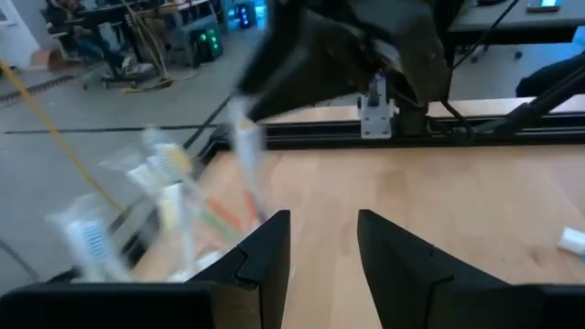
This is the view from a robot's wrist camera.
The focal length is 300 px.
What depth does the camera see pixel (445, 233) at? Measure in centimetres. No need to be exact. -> 35 centimetres.
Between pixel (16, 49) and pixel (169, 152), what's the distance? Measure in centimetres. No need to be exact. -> Roughly 630 centimetres in a straight line.
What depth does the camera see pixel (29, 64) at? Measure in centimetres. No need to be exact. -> The depth is 472 centimetres.
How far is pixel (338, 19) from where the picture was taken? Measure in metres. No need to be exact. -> 0.18 metres from the camera.
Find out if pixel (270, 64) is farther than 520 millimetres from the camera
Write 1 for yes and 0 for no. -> 0
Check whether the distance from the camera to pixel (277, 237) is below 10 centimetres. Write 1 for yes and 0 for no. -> 1
